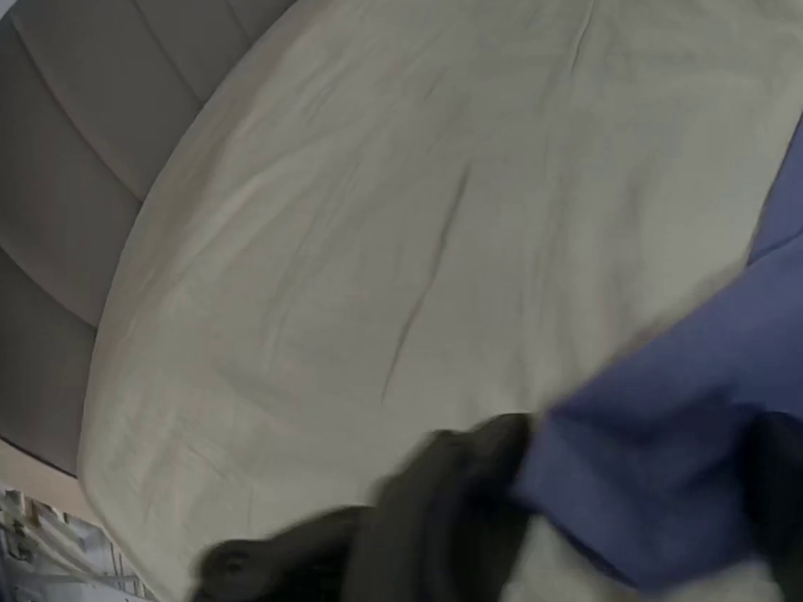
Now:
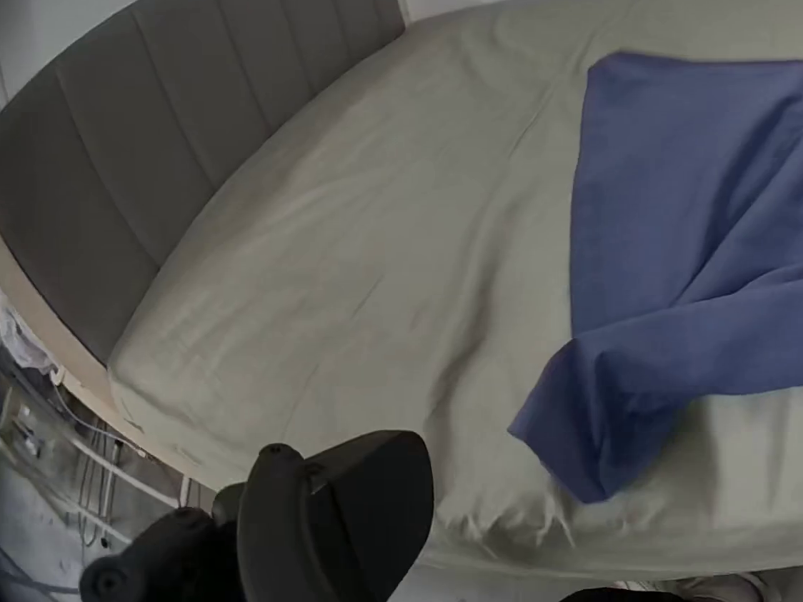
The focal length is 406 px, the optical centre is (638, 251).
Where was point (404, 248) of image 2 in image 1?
[411, 308]
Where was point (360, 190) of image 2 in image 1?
[308, 178]
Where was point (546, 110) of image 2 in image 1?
[603, 4]
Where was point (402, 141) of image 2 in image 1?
[367, 80]
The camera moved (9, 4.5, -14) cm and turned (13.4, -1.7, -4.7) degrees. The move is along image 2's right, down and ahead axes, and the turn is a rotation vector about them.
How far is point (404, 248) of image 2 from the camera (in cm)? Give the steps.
In image 1: (411, 308)
Lens distortion: too large to triangulate
Estimated depth ~ 26.1 cm
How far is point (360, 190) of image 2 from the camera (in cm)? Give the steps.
In image 1: (308, 178)
Lens distortion: too large to triangulate
Estimated depth ~ 32.2 cm
